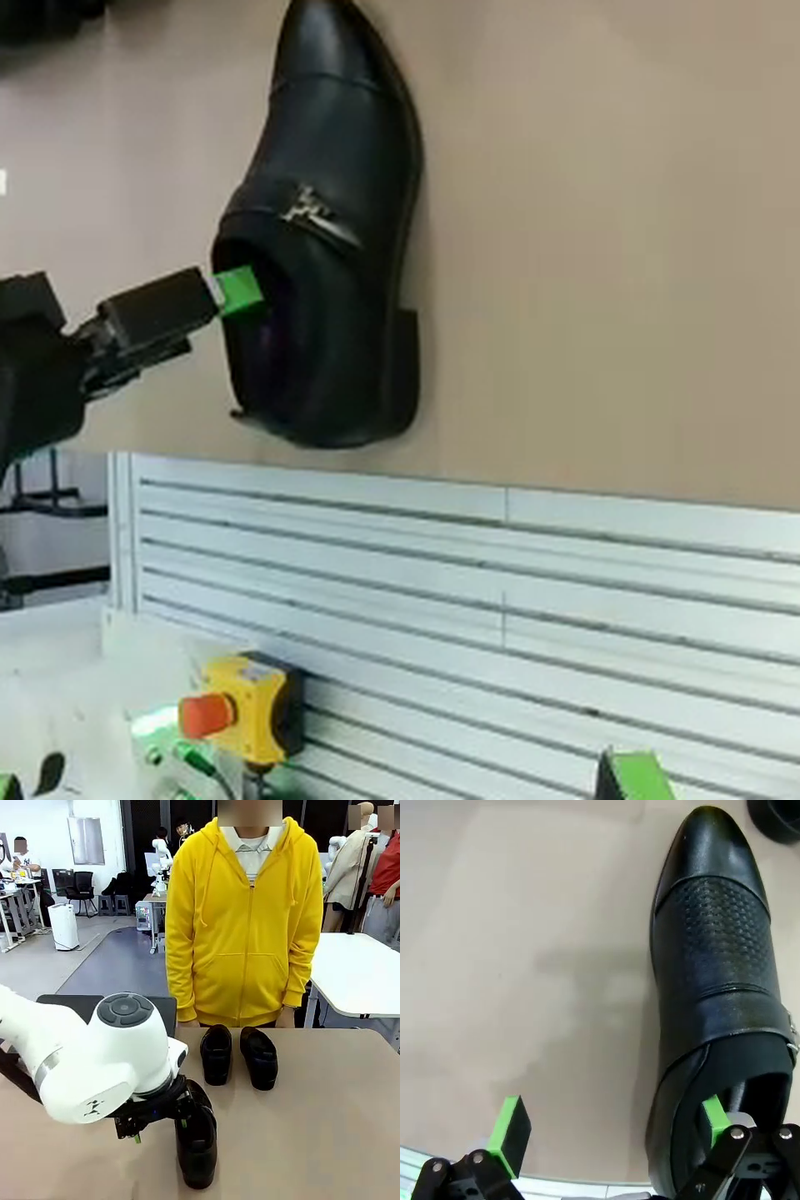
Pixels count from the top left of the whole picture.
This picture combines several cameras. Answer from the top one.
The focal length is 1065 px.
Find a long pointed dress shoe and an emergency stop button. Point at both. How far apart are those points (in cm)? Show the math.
Long pointed dress shoe: at (319, 229), depth ≈ 53.9 cm
Emergency stop button: at (217, 717), depth ≈ 87.8 cm
Difference across the image ≈ 33.5 cm
Depth difference = 87.8 − 53.9 = 33.9 cm
Total distance = √(difference across the image² + depth difference²) = √(33.5² + 33.9²) = 47.7 cm
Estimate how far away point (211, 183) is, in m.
0.722
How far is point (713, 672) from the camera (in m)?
0.614
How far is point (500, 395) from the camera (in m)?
0.555
